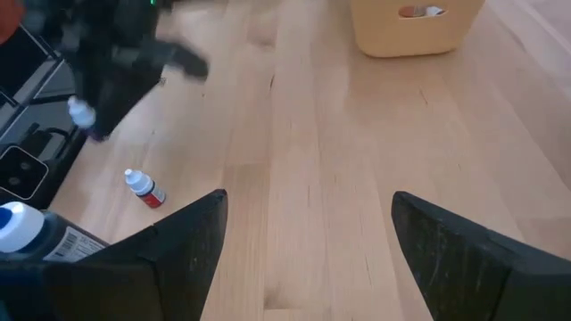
Which is farther from the spot the photo was taken from, point [337, 272] or point [532, 291]? Answer: point [337, 272]
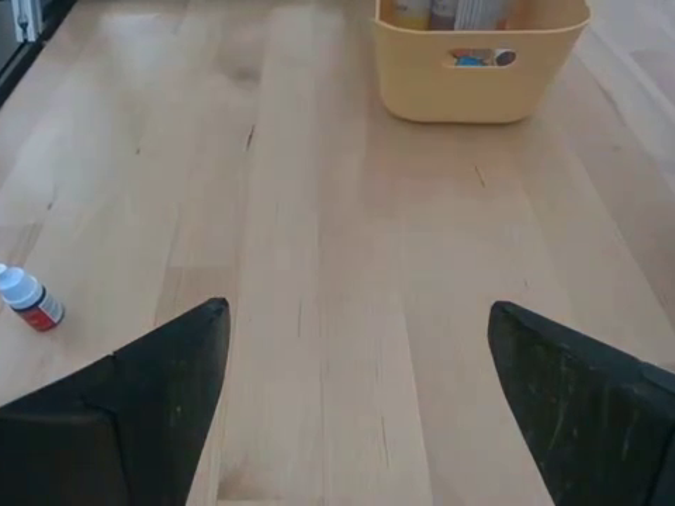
Which is farther from the spot the photo was taken from, point [62, 130] or point [329, 41]? Answer: point [329, 41]
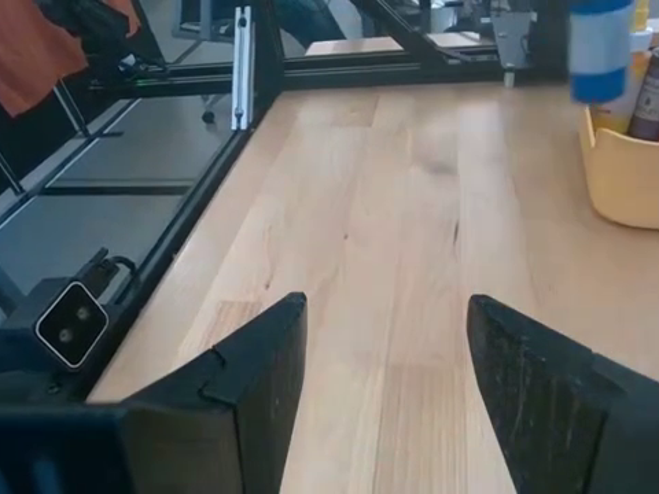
Which is farther from the spot the photo was taken from, point [143, 180] or point [456, 358]? Answer: point [143, 180]
